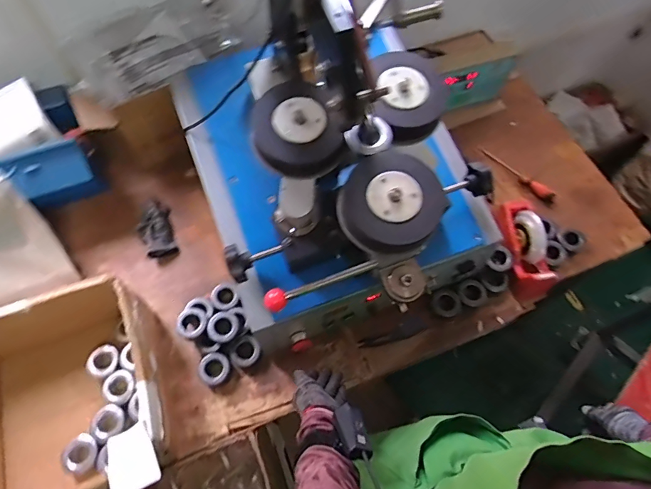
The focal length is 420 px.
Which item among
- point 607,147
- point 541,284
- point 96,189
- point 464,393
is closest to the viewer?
point 541,284

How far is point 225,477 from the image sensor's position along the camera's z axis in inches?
40.55

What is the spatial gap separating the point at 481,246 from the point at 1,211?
93.1 centimetres

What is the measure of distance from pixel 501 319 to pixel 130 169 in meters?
0.922

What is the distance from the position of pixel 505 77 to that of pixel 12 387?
1286 mm

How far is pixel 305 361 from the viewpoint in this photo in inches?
33.73

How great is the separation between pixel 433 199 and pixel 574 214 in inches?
25.53

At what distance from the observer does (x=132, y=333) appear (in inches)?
28.80

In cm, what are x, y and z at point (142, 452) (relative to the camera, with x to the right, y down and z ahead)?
(-27.6, 31.3, 64.0)

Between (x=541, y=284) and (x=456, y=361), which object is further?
(x=456, y=361)

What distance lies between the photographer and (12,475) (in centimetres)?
76.8

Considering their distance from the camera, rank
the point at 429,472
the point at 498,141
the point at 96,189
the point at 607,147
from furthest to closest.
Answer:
the point at 607,147 → the point at 498,141 → the point at 96,189 → the point at 429,472

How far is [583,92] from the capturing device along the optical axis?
1769 millimetres

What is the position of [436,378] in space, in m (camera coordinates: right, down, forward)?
(0.379, 0.457, 1.452)

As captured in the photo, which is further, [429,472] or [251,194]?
[251,194]

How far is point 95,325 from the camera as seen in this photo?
847 millimetres

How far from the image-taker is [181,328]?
0.834 meters

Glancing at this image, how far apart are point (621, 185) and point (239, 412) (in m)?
1.699

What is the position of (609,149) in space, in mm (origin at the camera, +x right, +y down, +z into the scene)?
(1118, -374, 1670)

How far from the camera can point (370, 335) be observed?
890mm

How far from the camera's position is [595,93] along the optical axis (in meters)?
1.722

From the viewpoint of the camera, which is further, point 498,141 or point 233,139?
point 498,141

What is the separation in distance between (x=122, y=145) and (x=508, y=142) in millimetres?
995
